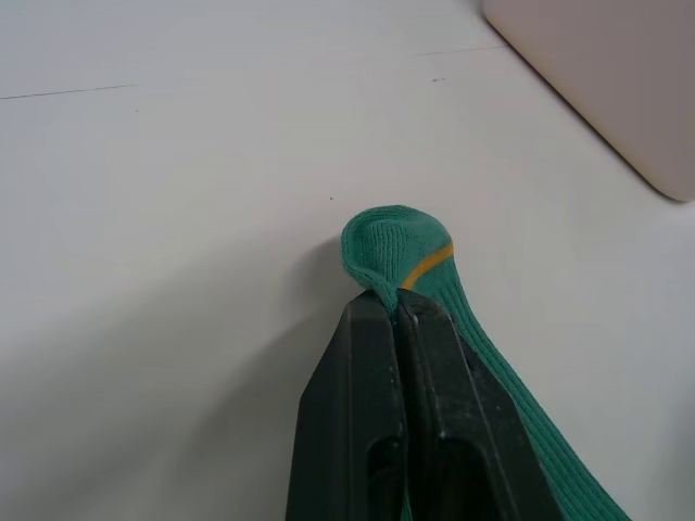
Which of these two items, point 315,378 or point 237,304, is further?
point 237,304

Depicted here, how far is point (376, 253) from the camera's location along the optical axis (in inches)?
4.20

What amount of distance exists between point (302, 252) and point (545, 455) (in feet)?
0.276

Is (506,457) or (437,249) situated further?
(437,249)

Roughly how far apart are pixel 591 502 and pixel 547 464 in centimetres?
1.3

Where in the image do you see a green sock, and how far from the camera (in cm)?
(395, 245), 11.1 cm

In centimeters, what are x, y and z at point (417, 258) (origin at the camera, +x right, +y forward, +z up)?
(1.7, 11.6, -0.1)

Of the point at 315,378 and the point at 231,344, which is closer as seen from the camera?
the point at 315,378

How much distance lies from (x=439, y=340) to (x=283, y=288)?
58 mm

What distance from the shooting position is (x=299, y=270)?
0.121 meters

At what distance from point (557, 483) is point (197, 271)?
105 mm

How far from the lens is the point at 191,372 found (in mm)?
97

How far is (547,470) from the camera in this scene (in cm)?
10.3

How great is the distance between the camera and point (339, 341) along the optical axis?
0.071 metres

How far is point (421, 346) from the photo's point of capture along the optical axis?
67 mm

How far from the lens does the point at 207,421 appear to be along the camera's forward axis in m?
0.092

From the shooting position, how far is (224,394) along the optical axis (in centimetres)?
9.6

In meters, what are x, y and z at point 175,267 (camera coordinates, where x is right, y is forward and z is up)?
(-0.047, 0.109, -0.003)
